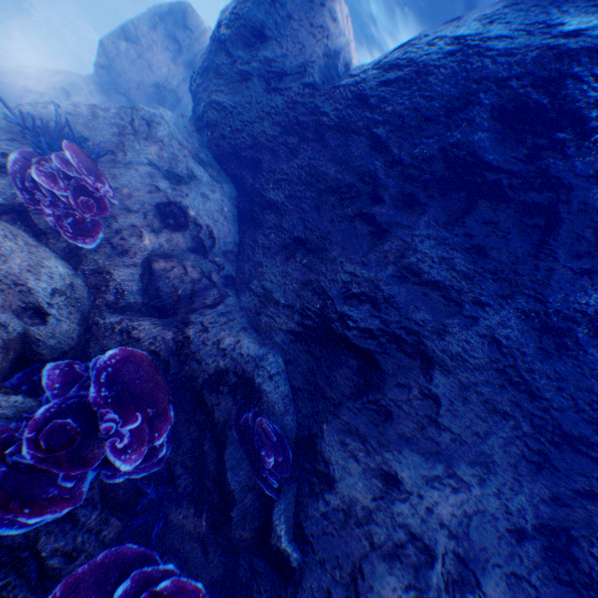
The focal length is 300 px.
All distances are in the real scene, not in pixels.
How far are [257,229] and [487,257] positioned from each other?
3591mm

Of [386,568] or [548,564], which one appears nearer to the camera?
[386,568]

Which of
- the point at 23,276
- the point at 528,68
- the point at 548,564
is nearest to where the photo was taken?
the point at 23,276

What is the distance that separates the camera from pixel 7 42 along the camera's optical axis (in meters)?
14.0

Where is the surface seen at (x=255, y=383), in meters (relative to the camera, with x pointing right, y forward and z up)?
(-0.58, 4.00, -1.13)

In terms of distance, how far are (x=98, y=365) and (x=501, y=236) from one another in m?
4.69

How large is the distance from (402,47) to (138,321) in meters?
5.57

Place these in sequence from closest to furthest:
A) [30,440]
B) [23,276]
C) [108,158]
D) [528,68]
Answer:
[30,440], [23,276], [528,68], [108,158]

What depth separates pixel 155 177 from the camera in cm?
498

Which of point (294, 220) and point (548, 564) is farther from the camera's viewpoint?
point (294, 220)

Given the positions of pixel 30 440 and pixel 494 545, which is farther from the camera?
pixel 494 545

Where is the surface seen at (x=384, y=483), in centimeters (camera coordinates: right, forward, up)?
(97, 339, -210)

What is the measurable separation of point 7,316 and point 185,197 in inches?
128

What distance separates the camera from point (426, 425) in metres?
3.62

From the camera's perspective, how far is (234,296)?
482 centimetres

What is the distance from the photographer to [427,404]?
144 inches

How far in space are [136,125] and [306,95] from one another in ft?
9.59

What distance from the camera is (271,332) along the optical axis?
4.29 metres

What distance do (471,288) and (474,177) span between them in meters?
1.48

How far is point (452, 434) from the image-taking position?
11.8 feet

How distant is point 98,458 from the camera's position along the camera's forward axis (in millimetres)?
2504

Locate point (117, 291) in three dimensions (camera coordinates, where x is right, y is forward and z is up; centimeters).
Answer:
(-238, 392, 9)

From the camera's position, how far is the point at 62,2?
21.1 meters
